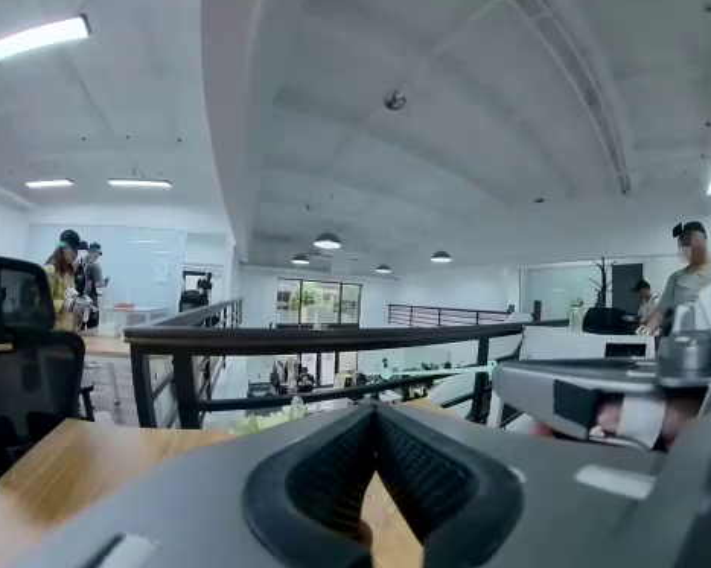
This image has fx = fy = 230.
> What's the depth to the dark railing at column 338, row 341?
Approx. 2.7 ft.
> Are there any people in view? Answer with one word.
Yes
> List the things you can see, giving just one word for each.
Gripper, railing, table, chair, people, lamps, windows, ceiling
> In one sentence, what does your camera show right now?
My gripper is above a wooden surface on the upper level of a bright white office, with a dark railing overlooking a lower floor and several people wearing caps to the left and right.
